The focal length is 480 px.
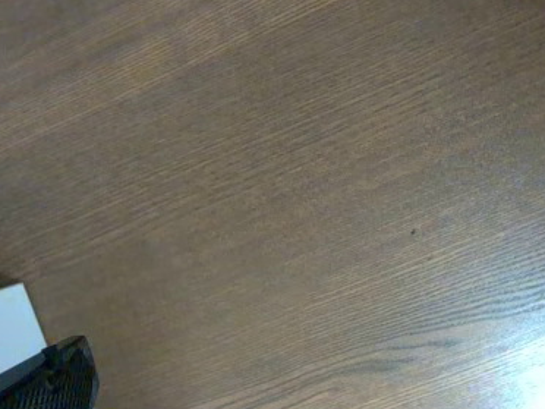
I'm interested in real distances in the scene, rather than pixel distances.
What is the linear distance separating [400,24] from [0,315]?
1.204 feet

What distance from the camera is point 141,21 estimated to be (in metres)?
0.379

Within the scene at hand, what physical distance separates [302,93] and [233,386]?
0.233 meters

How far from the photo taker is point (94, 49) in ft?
1.267

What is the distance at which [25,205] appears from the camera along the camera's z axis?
1.317 feet

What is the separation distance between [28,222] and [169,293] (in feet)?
0.419

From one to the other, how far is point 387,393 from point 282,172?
0.616ft

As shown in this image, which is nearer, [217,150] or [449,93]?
[449,93]

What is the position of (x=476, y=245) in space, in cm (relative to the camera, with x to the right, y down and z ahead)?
(15.4, 3.1, 34.4)

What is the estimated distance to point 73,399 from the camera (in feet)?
0.305

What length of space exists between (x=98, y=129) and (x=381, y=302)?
25.8 cm

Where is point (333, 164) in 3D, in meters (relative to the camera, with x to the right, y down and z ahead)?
(0.047, -0.030, 0.359)

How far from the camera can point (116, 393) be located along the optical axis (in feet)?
1.298

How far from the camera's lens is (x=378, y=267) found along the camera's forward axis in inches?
14.06

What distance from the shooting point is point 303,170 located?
0.363 metres

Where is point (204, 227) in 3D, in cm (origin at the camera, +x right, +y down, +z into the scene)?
(-5.1, 1.8, 37.8)

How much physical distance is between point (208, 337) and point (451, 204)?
21.4cm

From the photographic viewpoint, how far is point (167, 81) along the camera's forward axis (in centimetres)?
37.8

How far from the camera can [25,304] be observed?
0.399 meters

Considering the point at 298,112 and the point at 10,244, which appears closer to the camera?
the point at 298,112

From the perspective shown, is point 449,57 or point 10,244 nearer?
point 449,57
